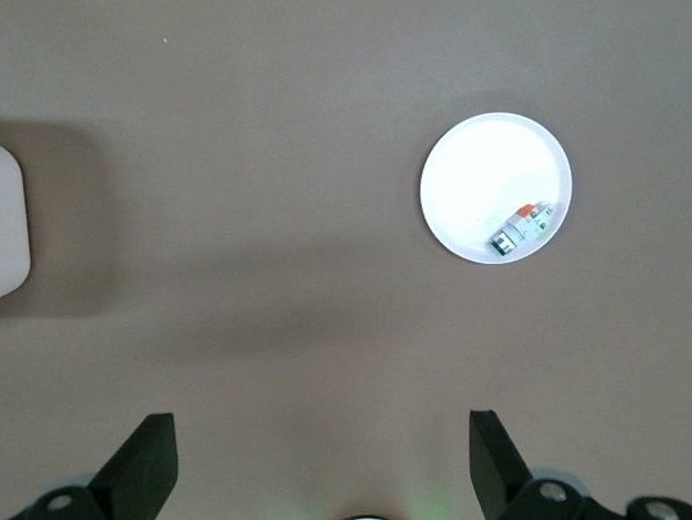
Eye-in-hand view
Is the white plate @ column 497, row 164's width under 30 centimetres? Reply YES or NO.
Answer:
YES
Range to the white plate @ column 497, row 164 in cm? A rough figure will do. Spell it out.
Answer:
sixty-one centimetres
